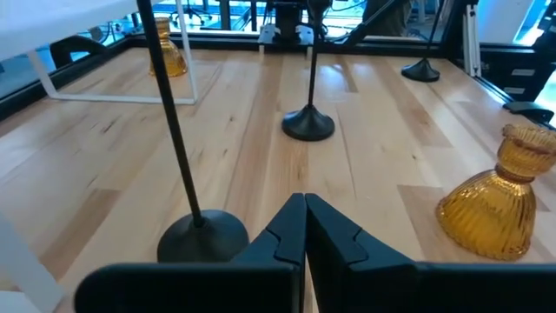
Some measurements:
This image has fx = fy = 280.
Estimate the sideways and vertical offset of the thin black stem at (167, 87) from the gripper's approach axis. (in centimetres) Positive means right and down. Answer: [-6.9, -4.1]
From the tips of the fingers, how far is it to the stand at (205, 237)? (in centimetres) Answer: 12.4
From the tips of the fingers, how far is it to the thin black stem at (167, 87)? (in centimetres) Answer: 9.5
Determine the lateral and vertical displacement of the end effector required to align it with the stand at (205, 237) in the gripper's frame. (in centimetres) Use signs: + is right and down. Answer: [-6.5, 7.0]
